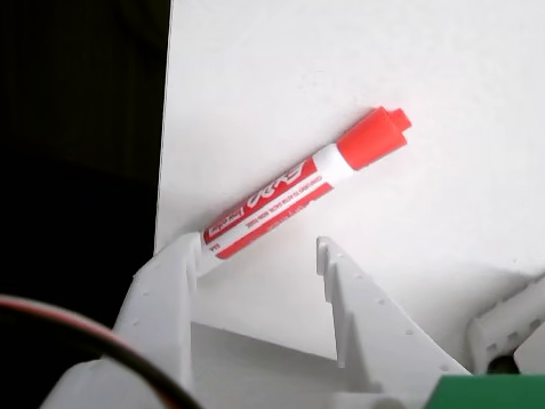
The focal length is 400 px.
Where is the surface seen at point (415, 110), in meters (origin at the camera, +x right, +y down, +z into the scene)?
(0.063, -0.041, 0.170)

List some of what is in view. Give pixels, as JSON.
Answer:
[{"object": "red marker", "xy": [298, 184]}]

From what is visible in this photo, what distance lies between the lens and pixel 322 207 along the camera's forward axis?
0.640 feet

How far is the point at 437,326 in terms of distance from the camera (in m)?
0.21

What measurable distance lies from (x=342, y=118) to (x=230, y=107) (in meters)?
0.05

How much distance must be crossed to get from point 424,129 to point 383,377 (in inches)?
4.90

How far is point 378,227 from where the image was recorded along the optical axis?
19.5 centimetres

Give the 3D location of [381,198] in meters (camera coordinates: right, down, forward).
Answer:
(0.052, -0.003, 0.189)

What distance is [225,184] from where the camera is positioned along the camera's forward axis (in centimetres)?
19.8

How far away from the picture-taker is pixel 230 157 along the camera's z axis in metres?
0.19

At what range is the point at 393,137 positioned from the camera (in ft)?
0.51

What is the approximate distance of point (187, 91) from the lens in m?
0.18

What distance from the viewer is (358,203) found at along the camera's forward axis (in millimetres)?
191
